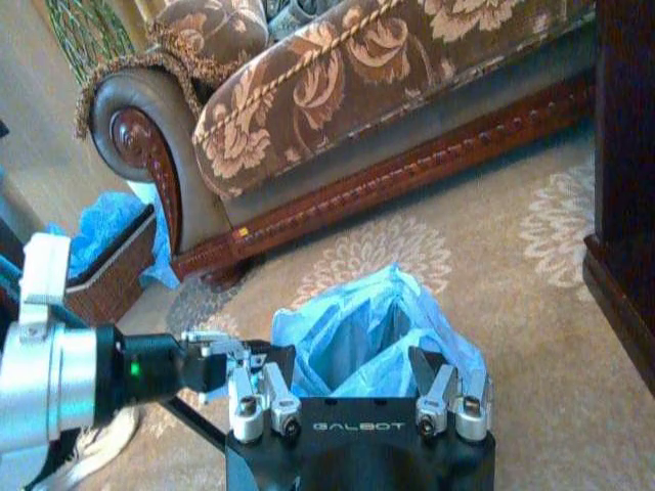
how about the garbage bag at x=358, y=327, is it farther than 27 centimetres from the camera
Yep.
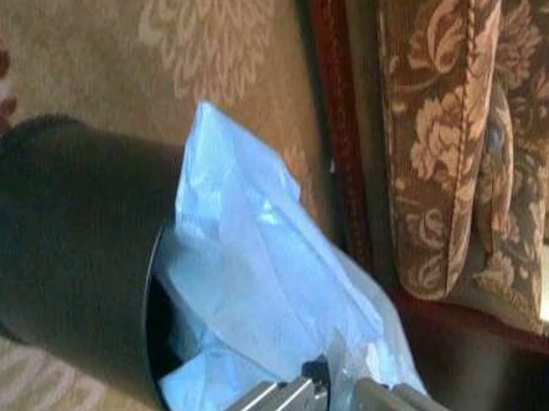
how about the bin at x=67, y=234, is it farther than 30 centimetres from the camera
Yep.
